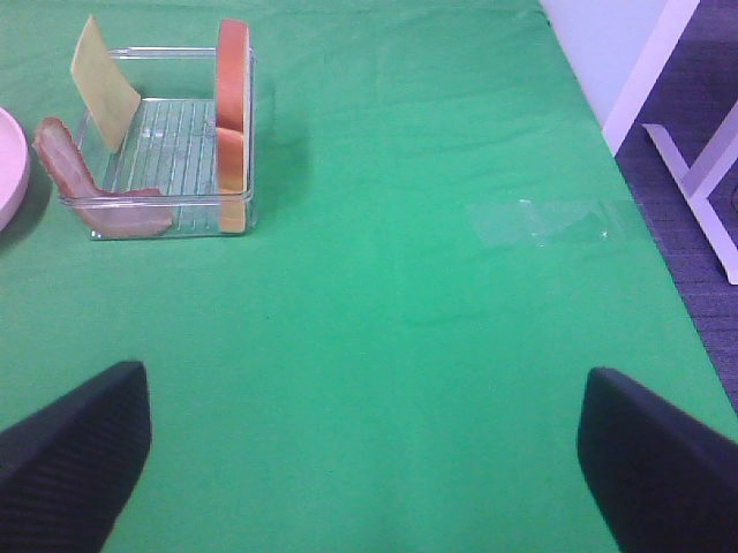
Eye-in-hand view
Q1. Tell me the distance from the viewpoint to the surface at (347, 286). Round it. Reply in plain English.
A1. The range from the camera to the surface at (347, 286) is 17 inches.

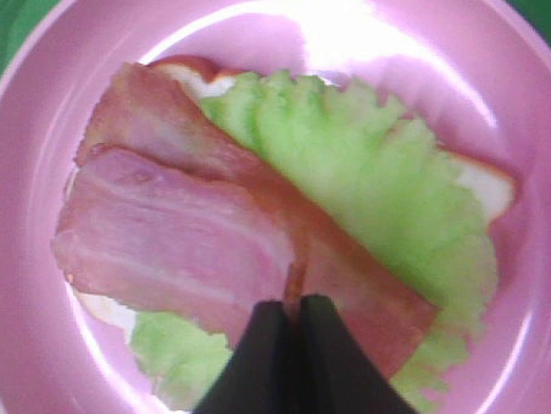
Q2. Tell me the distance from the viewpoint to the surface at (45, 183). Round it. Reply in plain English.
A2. The range from the camera to the surface at (45, 183) is 9 inches.

